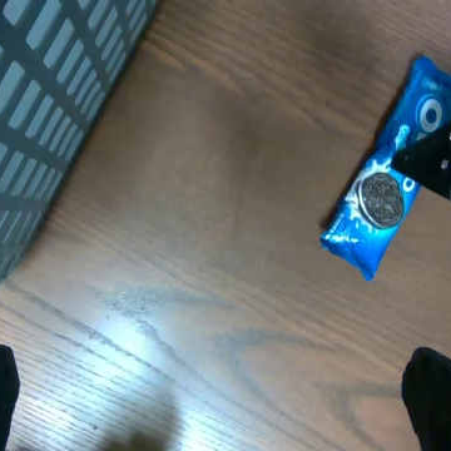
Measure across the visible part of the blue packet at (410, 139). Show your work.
Actual span: about 19.2 cm
Edge pixels: (343, 257), (448, 74)
Apparent span = sqrt((448 - 343)^2 + (257 - 74)^2) = 211 px
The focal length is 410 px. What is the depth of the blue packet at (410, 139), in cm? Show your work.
Distance from the camera = focal length * actual span / apparent span = 410 * 19.2 / 211 = 37.3 cm
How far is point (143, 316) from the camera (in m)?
0.361
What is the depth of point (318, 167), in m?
0.373
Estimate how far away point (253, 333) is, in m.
0.364
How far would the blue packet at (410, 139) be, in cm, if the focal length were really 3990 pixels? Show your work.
Distance from the camera = focal length * actual span / apparent span = 3990 * 19.2 / 211 = 363.1 cm
